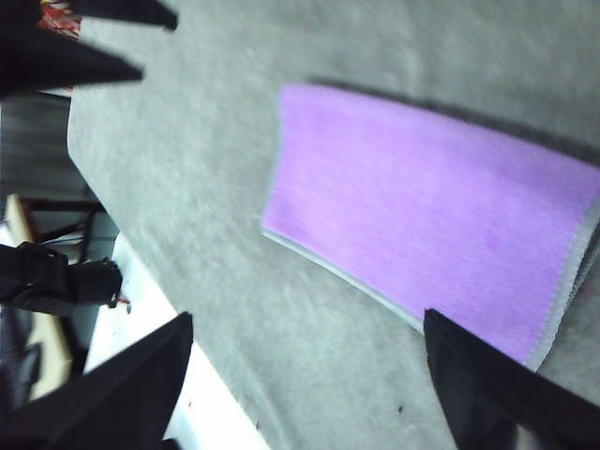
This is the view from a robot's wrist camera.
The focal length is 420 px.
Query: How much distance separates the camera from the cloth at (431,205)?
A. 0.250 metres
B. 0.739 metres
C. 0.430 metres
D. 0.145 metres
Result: A.
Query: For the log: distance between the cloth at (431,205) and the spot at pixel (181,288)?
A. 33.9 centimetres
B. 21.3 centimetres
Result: A.
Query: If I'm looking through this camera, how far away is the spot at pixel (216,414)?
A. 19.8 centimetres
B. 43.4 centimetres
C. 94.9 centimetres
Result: B.
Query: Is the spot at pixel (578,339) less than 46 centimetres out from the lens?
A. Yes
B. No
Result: A.
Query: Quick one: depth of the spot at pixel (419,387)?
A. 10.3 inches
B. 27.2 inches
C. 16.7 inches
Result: A.
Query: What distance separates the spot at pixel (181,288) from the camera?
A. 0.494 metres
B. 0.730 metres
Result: A.
